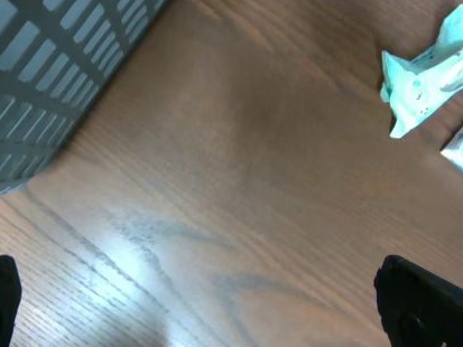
Input: Tell me whether the basket at (1, 81) is left or right of the end effector.
Output: Compared with the jaws, the basket at (1, 81) is off to the left.
Input: How far above or below the gripper's pointing line does the basket at (1, 81) sit in the in-hand camera?
Output: Measured in the wrist cam image, the basket at (1, 81)'s vertical distance from the end effector's aim line is 26 mm up.
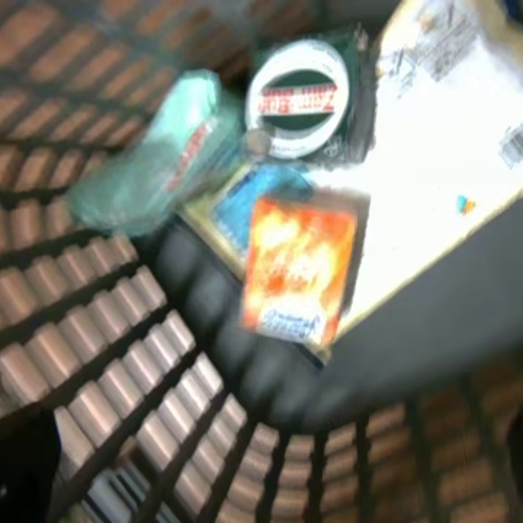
Input: Tell me whether the big white bag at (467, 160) is left or right of the end effector.
Output: Compared with the jaws, the big white bag is off to the right.
Input: How far above or below the gripper's pointing line does the big white bag sit in the in-hand camera?
Output: Measured in the wrist cam image, the big white bag's vertical distance from the end effector's aim line is 13 mm up.
